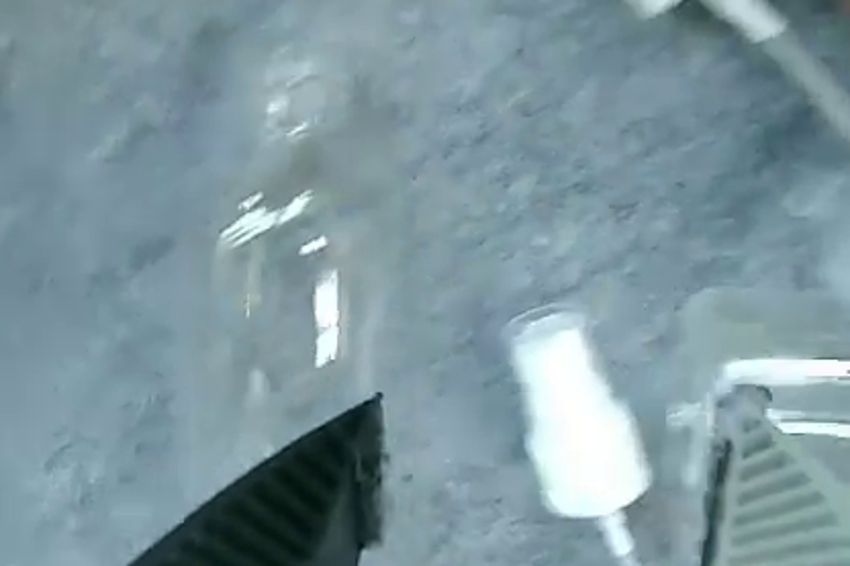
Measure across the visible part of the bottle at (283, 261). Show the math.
Actual size ≈ 3.6 cm
Edge pixels: (217, 252), (387, 276)
Size in pixels = √((387 − 217)² + (276 − 252)²) = 172 px
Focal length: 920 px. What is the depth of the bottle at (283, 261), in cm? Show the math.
Depth = focal length × actual size ÷ size in pixels = 920 × 3.6 ÷ 172 = 19.3 cm
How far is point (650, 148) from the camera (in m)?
0.182
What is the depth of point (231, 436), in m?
0.209
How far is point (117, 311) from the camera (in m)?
0.199
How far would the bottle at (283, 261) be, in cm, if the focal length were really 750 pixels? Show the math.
Depth = focal length × actual size ÷ size in pixels = 750 × 3.6 ÷ 172 = 15.7 cm
